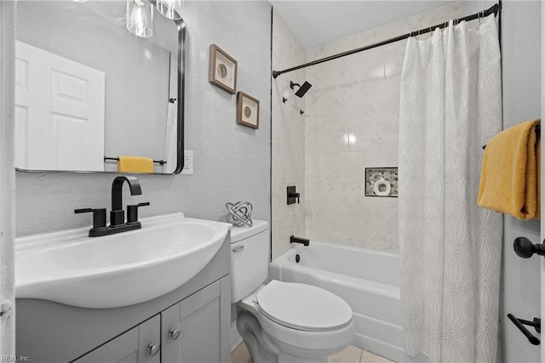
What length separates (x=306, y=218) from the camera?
246 centimetres

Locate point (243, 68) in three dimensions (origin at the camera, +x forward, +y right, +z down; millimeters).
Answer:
(1581, -199, -792)

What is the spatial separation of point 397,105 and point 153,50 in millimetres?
1893

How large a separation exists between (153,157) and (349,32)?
2205 millimetres

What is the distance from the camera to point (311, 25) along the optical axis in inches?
82.7

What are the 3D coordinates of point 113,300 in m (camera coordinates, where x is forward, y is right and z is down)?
(0.50, -0.35, 0.27)

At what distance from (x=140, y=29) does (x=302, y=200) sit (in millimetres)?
1902

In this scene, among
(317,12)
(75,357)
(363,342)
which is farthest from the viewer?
(317,12)

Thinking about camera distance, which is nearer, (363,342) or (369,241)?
(363,342)

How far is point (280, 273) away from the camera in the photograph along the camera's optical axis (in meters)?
1.75

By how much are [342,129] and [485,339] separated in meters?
1.76

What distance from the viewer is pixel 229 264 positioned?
92cm

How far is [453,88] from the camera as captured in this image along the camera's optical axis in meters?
1.16

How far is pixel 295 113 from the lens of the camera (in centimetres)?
228

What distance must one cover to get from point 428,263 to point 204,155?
1338mm

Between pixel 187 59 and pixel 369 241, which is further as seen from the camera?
pixel 369 241

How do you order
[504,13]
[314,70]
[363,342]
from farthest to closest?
[314,70], [363,342], [504,13]

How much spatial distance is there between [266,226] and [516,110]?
1.18 meters

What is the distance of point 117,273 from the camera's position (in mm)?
476

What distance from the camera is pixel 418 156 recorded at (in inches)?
50.7

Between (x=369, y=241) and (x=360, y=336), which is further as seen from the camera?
(x=369, y=241)

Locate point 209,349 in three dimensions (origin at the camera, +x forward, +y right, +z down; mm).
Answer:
(835, -231, 623)

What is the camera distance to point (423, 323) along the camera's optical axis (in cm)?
123
